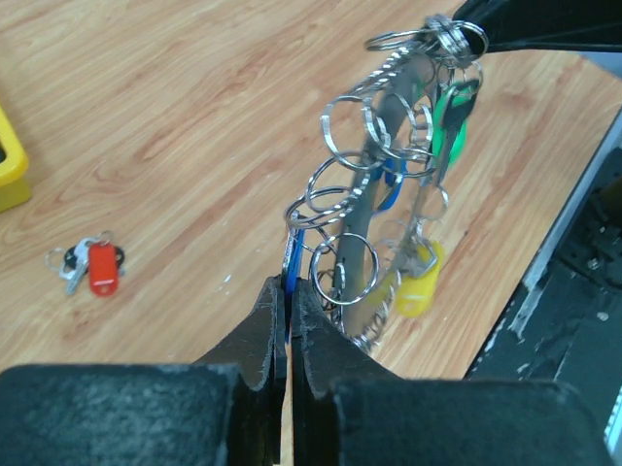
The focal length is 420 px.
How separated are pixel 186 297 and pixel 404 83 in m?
0.273

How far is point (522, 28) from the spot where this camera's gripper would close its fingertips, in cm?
13.5

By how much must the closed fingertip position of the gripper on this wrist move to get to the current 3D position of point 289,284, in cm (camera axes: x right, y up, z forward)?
(0.1, 0.2, -1.4)

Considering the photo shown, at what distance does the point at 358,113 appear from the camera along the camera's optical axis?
19.04 inches

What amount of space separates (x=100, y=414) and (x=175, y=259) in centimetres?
35.2

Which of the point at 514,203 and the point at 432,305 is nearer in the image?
the point at 432,305

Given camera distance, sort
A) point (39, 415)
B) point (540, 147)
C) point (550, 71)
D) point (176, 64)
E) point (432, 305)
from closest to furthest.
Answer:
point (39, 415)
point (432, 305)
point (176, 64)
point (540, 147)
point (550, 71)

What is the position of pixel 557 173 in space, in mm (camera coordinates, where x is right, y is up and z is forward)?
(287, 70, 501)

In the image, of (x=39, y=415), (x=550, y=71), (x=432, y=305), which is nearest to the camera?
(x=39, y=415)

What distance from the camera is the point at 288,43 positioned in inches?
20.22

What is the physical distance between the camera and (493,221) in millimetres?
451

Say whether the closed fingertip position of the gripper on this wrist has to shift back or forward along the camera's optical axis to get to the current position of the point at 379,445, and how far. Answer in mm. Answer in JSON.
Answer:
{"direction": "back", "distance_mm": 119}

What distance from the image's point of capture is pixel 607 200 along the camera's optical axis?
45.6 centimetres

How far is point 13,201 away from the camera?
35.0 centimetres

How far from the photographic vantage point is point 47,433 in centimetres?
2.9

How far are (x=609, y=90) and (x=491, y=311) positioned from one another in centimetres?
40.4

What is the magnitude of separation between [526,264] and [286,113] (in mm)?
298

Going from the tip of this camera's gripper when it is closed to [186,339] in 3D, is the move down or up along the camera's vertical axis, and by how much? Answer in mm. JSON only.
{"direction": "down", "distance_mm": 68}

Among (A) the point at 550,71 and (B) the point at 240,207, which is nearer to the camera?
(B) the point at 240,207

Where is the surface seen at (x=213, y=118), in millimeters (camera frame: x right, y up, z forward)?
(-104, 121, 442)

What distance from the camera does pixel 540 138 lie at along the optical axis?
521 millimetres

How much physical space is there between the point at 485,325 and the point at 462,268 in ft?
0.190

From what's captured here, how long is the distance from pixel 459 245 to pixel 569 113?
0.276 metres

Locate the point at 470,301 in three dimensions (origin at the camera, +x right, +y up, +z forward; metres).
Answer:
(0.151, -0.065, 0.405)

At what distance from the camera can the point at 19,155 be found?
315 mm

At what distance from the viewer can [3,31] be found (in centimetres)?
44.2

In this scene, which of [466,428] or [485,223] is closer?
[466,428]
